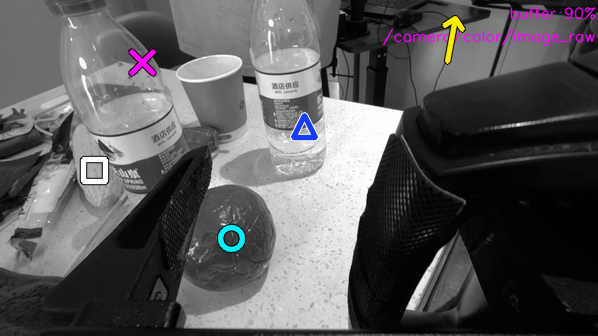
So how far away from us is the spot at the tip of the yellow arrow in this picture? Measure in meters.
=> 0.948 m
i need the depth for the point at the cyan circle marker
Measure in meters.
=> 0.203 m
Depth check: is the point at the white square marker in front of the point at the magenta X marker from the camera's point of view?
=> No
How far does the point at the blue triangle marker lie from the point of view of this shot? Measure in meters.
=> 0.301 m
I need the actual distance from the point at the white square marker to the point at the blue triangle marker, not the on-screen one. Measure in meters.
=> 0.228 m
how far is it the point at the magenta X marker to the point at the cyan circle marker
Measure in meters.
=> 0.136 m
